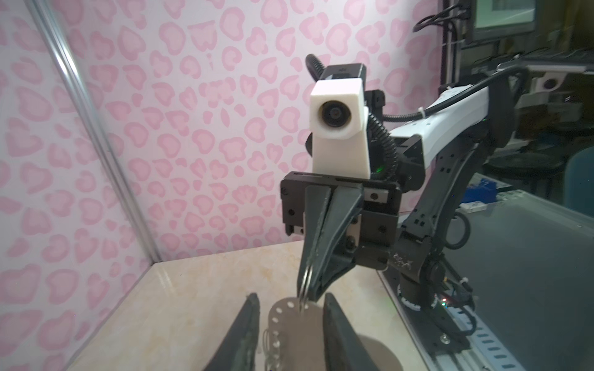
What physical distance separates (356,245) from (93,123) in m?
0.781

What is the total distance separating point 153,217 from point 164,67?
1.501 ft

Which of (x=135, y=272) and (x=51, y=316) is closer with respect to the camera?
(x=51, y=316)

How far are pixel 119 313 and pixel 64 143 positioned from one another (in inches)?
17.33

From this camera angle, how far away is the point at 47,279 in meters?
0.460

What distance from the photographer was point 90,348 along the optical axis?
1.549 feet

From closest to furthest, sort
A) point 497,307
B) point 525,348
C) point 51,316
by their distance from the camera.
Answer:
point 525,348 < point 497,307 < point 51,316

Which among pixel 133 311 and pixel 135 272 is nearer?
pixel 133 311

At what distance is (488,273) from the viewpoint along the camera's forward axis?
0.461m

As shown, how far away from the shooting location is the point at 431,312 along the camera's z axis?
1.294ft

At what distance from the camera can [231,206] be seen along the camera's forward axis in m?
0.728

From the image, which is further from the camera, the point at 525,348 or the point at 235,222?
the point at 235,222

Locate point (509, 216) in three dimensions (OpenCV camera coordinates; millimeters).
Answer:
(651, 86, 613)

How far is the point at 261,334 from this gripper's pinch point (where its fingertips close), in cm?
41.9

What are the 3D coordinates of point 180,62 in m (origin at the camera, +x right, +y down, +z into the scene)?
(-0.305, -0.323, 0.585)

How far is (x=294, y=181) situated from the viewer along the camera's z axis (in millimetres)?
182

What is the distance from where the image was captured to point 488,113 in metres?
0.319

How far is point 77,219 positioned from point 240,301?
1.538ft

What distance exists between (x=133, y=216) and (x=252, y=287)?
1.544ft

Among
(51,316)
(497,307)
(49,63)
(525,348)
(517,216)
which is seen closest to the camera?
(525,348)

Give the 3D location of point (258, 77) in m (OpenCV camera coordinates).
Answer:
(-0.089, -0.292, 0.604)

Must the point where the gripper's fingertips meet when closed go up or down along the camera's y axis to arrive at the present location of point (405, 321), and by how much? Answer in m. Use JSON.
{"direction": "down", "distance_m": 0.196}

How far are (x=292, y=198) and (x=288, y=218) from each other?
25mm

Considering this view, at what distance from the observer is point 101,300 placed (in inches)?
22.34

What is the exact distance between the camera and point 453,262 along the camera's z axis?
0.505 meters

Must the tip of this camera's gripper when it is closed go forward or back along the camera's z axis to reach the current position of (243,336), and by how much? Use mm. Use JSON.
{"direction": "back", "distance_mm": 25}

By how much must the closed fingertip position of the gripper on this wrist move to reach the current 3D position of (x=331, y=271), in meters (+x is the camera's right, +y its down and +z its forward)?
(0.032, 0.007, 0.056)
